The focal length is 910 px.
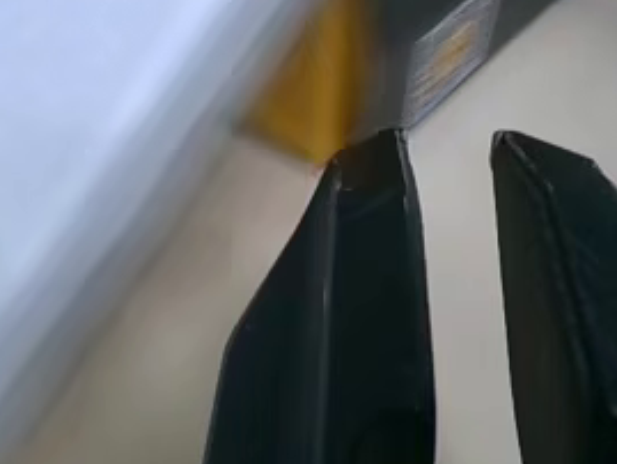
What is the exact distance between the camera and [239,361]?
70 millimetres

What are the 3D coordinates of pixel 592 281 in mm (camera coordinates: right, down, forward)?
(22, 4, 69)

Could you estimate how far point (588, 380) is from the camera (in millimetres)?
63

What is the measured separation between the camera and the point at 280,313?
7.1cm

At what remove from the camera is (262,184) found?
152 mm

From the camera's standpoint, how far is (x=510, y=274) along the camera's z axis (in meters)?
0.085

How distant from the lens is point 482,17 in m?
0.171

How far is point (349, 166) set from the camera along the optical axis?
0.276ft

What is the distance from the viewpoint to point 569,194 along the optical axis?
7.6 centimetres

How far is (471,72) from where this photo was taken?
17.9 centimetres
